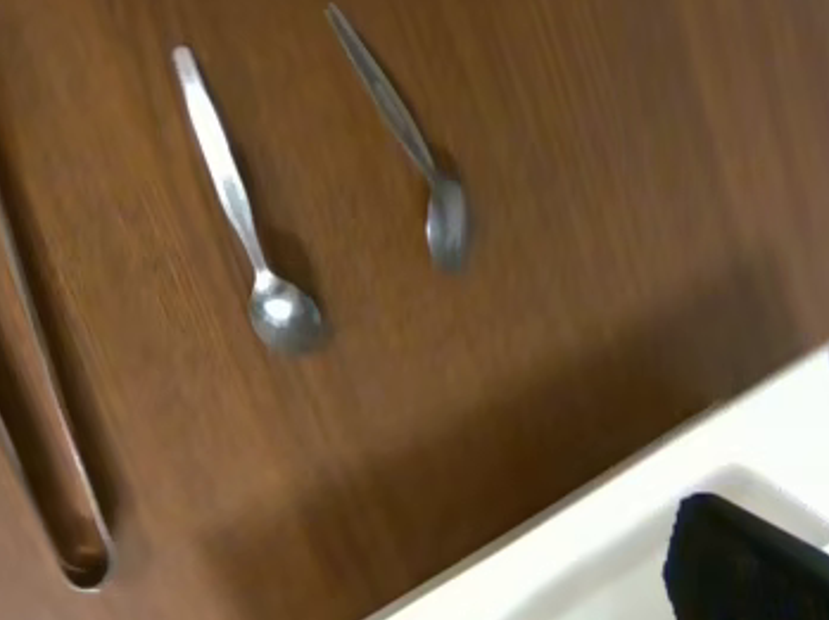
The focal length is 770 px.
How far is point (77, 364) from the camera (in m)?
0.304
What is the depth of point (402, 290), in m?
0.346
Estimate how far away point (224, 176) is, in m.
0.313
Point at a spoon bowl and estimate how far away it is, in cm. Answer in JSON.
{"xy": [286, 312], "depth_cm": 32.1}
